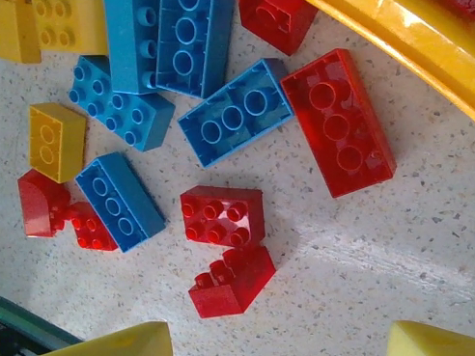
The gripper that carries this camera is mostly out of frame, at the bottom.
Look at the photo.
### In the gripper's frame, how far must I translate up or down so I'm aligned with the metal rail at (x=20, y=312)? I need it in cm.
For the arm to point straight at the metal rail at (x=20, y=312), its up/down shift in the gripper's own frame is 21.7cm down.

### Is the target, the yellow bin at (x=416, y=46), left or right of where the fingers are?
With the gripper as reference, the yellow bin at (x=416, y=46) sits to the right.

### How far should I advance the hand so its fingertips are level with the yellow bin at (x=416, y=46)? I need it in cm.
The approach-axis offset between the TCP and the yellow bin at (x=416, y=46) is 8.3cm.

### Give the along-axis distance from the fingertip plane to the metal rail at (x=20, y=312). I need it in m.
The approach-axis offset between the TCP and the metal rail at (x=20, y=312) is 0.241m.

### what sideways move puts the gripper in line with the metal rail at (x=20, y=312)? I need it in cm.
The lateral shift required before the jaws line up with the metal rail at (x=20, y=312) is 27.7cm to the left.

